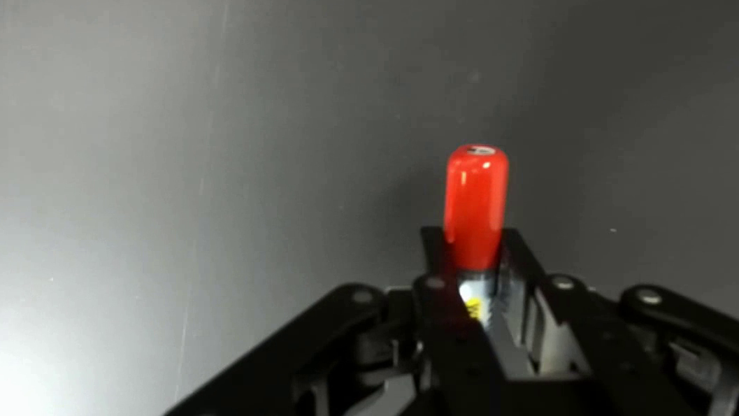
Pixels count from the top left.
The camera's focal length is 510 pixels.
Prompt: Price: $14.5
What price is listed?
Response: $14.5

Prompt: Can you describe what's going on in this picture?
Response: A black mechanical gripper reaches in from the bottom of the view and has an object with a glossy red end between its fingers. Below the red part, a pale section with a bit of yellow is visible. The rest of the view is a plain dark grey area, with a bright glare in the lower left.

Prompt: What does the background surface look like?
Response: It is a smooth, plain dark grey surface with a few faint scratches and specks.

Prompt: point column 705, row 343 further than 8 in from cam
Return a boolean.
Response: False

